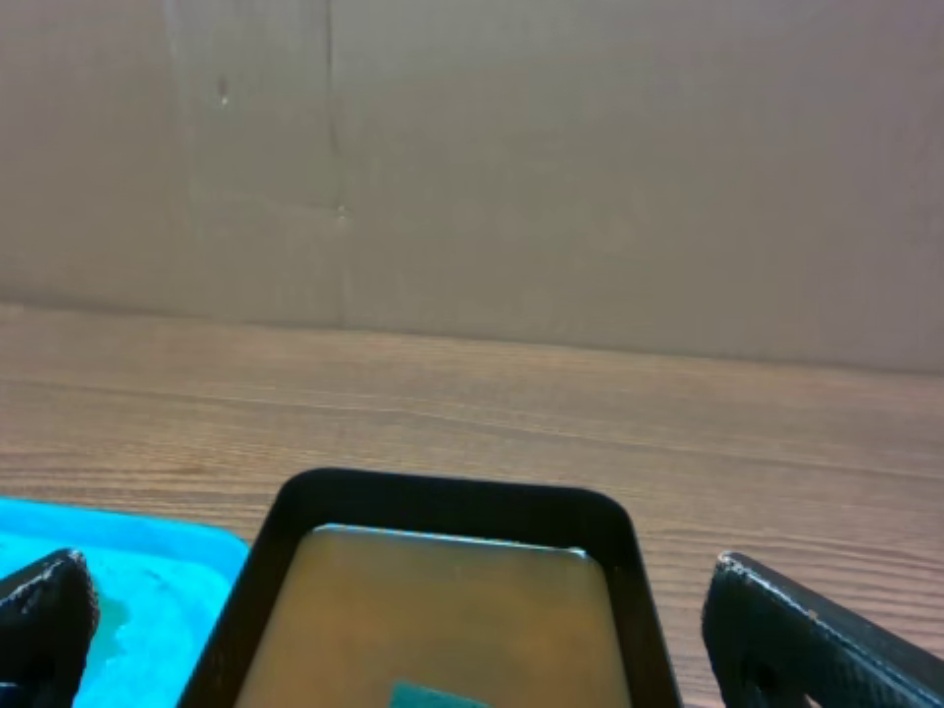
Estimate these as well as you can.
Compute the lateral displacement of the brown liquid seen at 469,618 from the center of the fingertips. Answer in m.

right: 0.036 m

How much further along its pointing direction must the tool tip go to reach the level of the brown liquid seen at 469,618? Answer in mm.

161 mm

